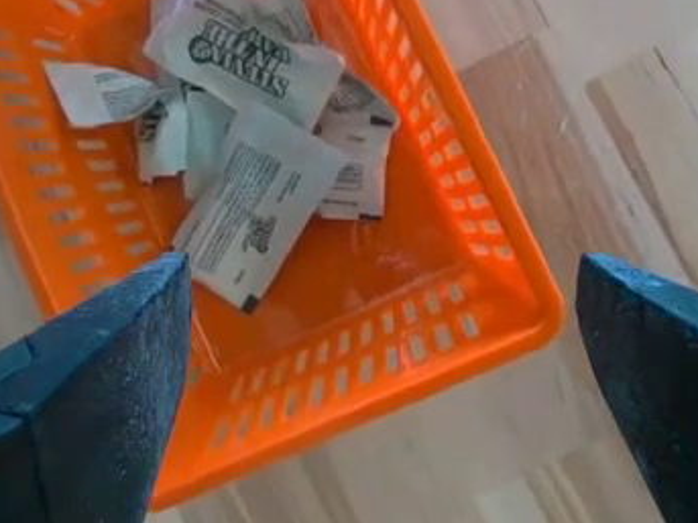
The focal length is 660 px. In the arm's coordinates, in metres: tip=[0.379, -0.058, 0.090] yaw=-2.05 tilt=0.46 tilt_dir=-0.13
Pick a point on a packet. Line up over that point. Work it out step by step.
Packet: at (243, 226)
Spot straight below the gripper: (420, 248)
Gap right in the picture ≈ -0.052 m
Gap up in the picture ≈ 0.007 m
Picture right, in the arm's axes = (cos(yaw), sin(yaw)) = (cos(-2.05), sin(-2.05)) = (-0.461, -0.887)
Picture up, in the arm's axes = (-sin(yaw), cos(yaw)) = (0.887, -0.461)
Move = gap right × picture right + gap up × picture up = -0.052 × (-0.461, -0.887) + 0.007 × (0.887, -0.461) = (0.030, 0.043) m
New position = tip + move = (0.379, -0.058) + (0.030, 0.043) = (0.409, -0.015) m
Length of the move = √(0.030² + 0.043²) = 0.052 m
Lined up before moving (within 0.02 m)? 0.052 ≥ 0.02, so no
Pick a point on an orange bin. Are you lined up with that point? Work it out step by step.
Orange bin: at (414, 298)
Spot straight below the gripper: (420, 248)
Gap right in the picture ≈ -0.002 m
Gap up in the picture ≈ -0.014 m
Picture right, in the arm's axes = (cos(yaw), sin(yaw)) = (cos(-2.05), sin(-2.05)) = (-0.461, -0.887)
Picture up, in the arm's axes = (-sin(yaw), cos(yaw)) = (0.887, -0.461)
Move = gap right × picture right + gap up × picture up = -0.002 × (-0.461, -0.887) + (-0.014) × (0.887, -0.461) = (-0.011, 0.008) m
New position = tip + move = (0.379, -0.058) + (-0.011, 0.008) = (0.368, -0.050) m
Length of the move = √((-0.011)² + 0.008²) = 0.014 m
Lined up (within 0.02 m)? 0.014 < 0.02, so yes
